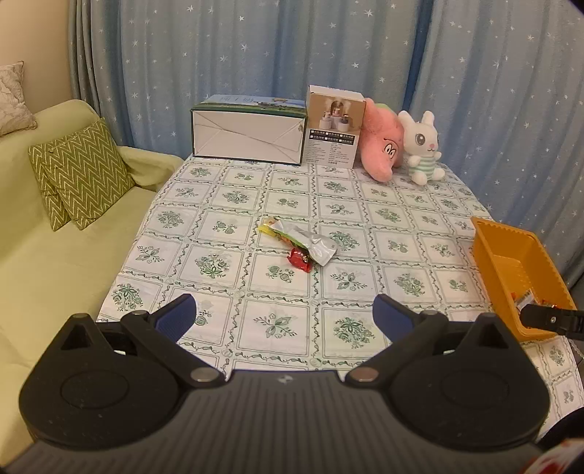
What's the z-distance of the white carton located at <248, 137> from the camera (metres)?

0.628 m

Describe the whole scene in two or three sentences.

A table with a leafy-patterned cloth holds a few small packets in the middle, two boxes and two plush toys at the back, and an orange bin on the right. A pale green sofa with cushions stands on the left, and grey-blue curtains hang behind the table. Black gripper fingers reach in along the bottom of the view.

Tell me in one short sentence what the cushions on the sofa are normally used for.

They are used to support your back or head and make sitting more comfortable.

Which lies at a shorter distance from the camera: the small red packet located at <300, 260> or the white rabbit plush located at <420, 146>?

the small red packet

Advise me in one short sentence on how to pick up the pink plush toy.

Grip it gently around its soft body and lift it straight up.

